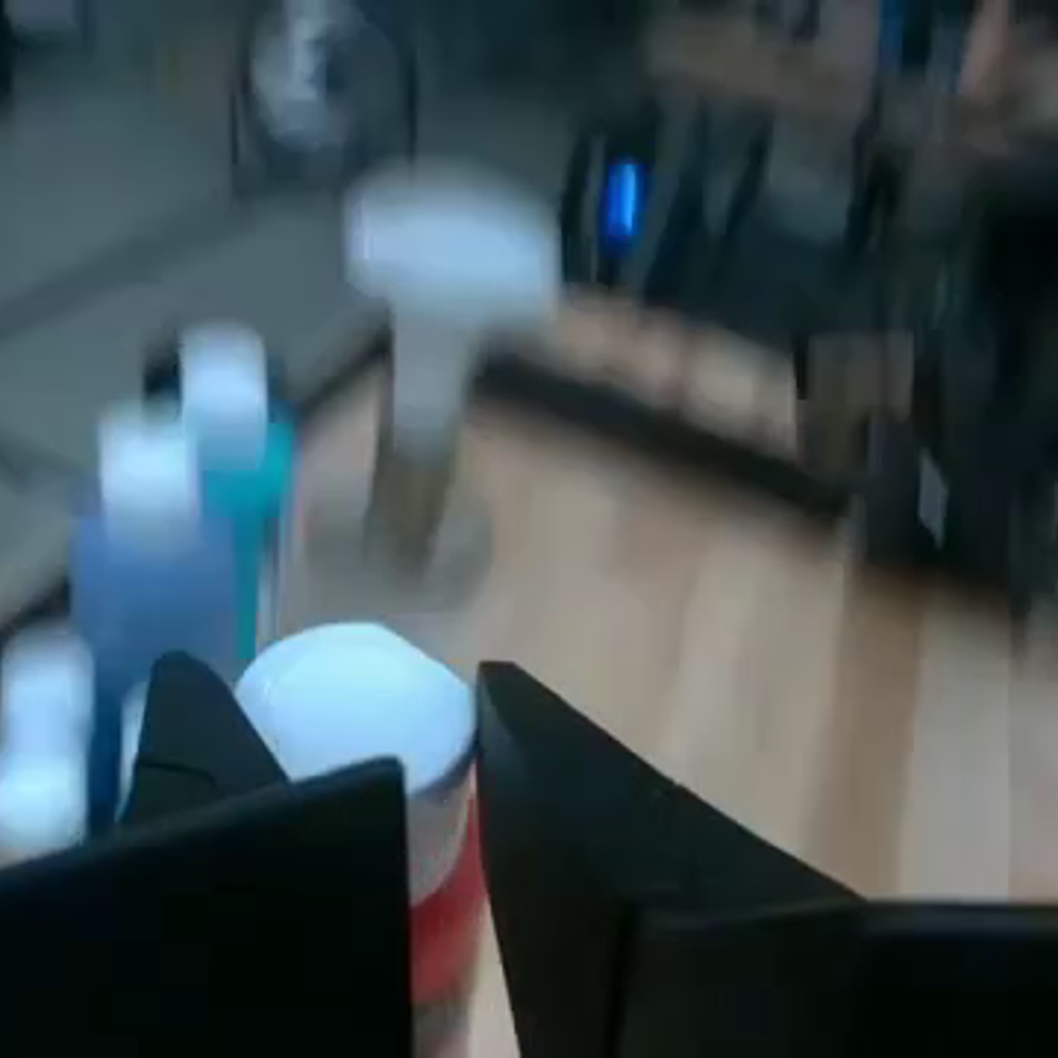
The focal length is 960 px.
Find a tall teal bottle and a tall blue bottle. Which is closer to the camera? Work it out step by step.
Tall teal bottle: pixel (236, 424), depth ≈ 30.2 cm
Tall blue bottle: pixel (151, 545), depth ≈ 26.9 cm
Comparison: 26.9 < 30.2
Closer to the camera: tall blue bottle
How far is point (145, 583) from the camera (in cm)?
26.6
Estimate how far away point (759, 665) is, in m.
0.47
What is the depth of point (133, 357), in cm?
216.5
